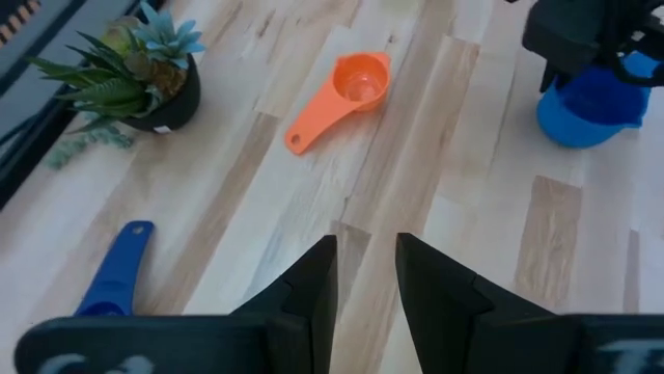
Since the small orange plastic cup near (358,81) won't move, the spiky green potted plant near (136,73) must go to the right in the image to meet it.
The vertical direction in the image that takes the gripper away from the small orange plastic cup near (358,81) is down.
